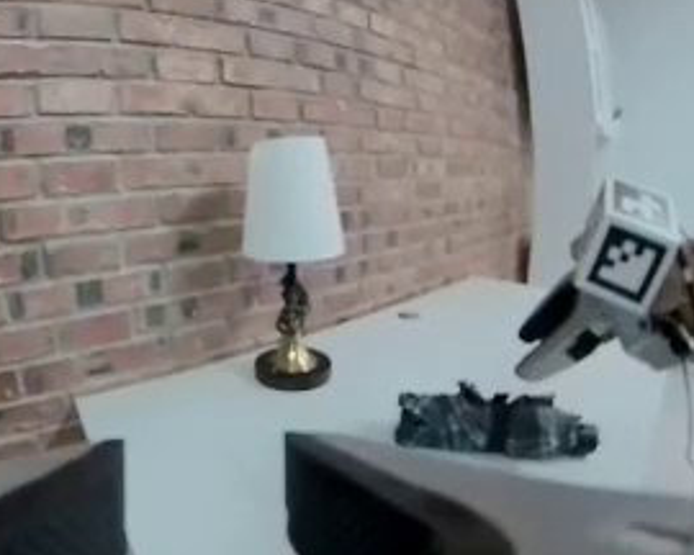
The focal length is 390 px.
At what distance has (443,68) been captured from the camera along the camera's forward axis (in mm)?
1111

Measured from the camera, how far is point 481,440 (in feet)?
1.50

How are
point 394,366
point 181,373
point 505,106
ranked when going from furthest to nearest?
point 505,106, point 394,366, point 181,373

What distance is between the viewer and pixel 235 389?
0.58 m

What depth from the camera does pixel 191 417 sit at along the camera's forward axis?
0.49 meters

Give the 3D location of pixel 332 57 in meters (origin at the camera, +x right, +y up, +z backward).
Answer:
(-0.005, 0.459, -0.770)

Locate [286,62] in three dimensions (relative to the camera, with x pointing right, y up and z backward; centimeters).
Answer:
(-9.2, 40.7, -68.0)

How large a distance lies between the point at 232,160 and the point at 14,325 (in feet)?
1.45

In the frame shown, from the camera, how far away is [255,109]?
0.64 meters

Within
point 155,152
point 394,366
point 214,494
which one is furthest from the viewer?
point 394,366

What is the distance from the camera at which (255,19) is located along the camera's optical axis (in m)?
0.61

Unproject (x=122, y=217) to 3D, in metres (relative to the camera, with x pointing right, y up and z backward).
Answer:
(-0.320, 0.088, -0.493)

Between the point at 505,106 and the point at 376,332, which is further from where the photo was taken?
the point at 505,106

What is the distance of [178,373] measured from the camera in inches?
23.97

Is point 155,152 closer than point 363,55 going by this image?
Yes

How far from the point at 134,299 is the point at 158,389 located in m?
0.15

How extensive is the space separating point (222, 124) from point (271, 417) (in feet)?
1.54

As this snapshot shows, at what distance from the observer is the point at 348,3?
2.584 ft

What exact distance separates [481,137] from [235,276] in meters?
1.05

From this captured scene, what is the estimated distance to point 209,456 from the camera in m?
0.42

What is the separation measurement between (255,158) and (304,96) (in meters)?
0.27

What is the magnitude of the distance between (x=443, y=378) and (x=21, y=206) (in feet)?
2.28

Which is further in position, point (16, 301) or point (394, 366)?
point (394, 366)
